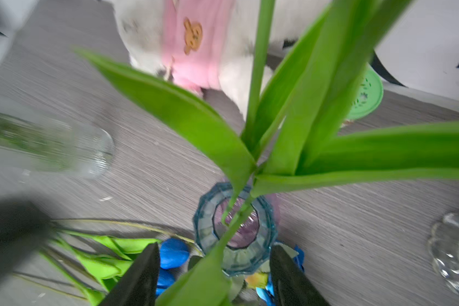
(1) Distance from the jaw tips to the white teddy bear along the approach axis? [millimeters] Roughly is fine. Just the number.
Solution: 227
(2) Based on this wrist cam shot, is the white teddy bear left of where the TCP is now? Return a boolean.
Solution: True
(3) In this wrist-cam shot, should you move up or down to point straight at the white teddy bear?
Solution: up
